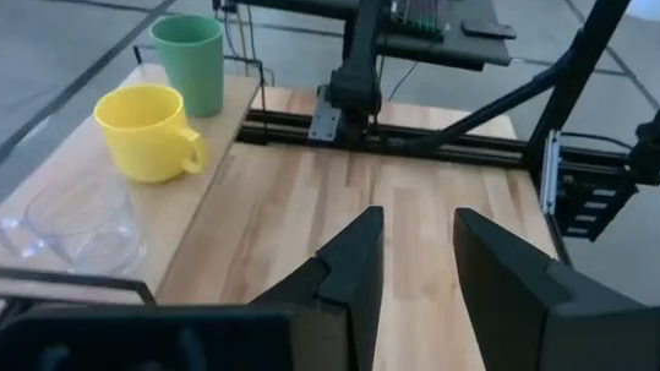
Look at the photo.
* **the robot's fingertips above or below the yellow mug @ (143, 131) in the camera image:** below
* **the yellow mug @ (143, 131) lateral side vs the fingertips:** left
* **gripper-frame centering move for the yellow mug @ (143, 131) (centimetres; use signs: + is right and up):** [-26.3, -6.3]
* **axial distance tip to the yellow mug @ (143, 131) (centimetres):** 29.9
